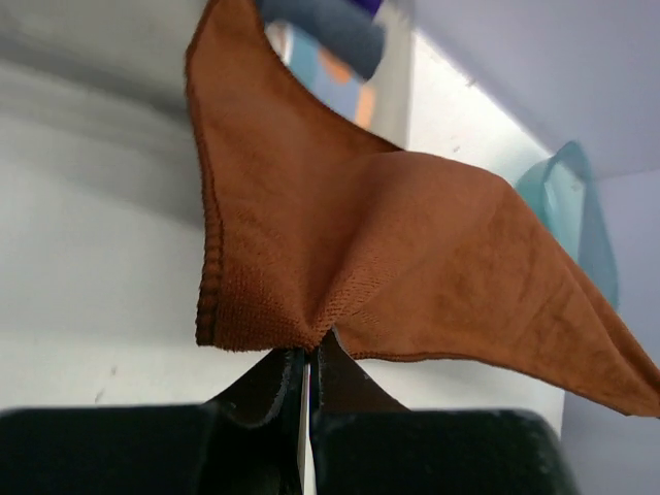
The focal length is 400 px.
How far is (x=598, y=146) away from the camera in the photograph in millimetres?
814

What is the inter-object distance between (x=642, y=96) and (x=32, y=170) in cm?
83.1

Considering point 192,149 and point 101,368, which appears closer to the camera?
point 101,368

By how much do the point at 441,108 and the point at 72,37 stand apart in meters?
0.477

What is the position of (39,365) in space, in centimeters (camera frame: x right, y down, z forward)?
(-23.0, 8.9, 30.8)

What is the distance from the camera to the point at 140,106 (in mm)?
358

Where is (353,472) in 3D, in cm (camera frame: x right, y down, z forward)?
(0.1, 1.7, 3.0)

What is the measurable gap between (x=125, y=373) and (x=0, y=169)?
0.612 feet

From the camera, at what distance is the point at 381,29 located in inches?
17.14

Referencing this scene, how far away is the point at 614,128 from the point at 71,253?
875 mm

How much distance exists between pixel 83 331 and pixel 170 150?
0.175 m

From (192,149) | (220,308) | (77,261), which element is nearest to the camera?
(220,308)

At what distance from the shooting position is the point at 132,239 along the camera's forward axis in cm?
35.0

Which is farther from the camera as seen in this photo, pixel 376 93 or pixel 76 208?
pixel 376 93

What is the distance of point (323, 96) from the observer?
1.286ft

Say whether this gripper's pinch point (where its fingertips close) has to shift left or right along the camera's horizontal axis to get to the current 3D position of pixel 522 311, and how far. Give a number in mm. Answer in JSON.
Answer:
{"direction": "right", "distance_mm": 177}

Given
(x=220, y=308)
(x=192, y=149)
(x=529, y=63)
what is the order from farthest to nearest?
(x=529, y=63)
(x=192, y=149)
(x=220, y=308)

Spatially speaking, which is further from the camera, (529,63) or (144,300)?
(529,63)

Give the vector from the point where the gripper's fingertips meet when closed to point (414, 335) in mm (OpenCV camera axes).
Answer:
(67, 40, 156)

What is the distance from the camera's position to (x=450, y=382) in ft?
1.966

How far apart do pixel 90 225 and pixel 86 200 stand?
0.068ft

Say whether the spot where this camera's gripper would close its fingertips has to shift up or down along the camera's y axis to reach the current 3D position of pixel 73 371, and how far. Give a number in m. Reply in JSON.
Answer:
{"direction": "down", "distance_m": 0.073}

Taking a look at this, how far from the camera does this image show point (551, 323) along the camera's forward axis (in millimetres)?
381

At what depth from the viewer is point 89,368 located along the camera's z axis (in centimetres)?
32.8

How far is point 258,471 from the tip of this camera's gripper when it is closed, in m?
0.096

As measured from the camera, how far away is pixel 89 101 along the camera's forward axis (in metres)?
0.334

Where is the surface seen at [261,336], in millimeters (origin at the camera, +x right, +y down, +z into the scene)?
(-23, 26, 121)
